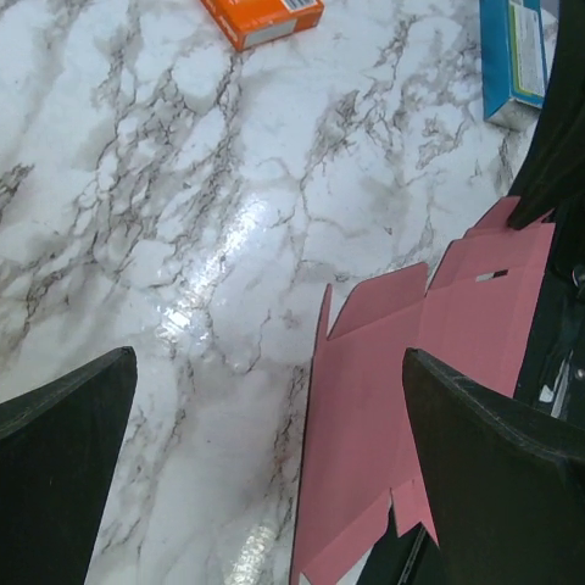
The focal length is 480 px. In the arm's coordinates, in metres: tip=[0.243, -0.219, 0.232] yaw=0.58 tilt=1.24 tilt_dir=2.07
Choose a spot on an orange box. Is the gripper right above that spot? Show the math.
Orange box: pixel (250, 23)
Where the gripper would land: (209, 424)
Gap right in the picture ~ 0.014 m
Gap up in the picture ~ 0.353 m
Picture right, in the arm's axes = (cos(yaw), sin(yaw)) = (cos(0.58), sin(0.58)) = (0.836, 0.548)
Picture up, in the arm's axes = (-sin(yaw), cos(yaw)) = (-0.548, 0.836)
Move = gap right * picture right + gap up * picture up = 0.014 * (0.836, 0.548) + 0.353 * (-0.548, 0.836) = (-0.182, 0.303) m
Goal = tip + move = (0.243, -0.219) + (-0.182, 0.303) = (0.061, 0.084) m
Distance to move = sqrt((-0.182)**2 + 0.303**2) = 0.353 m
Lined up (within 0.02 m)? 0.353 >= 0.02, so no
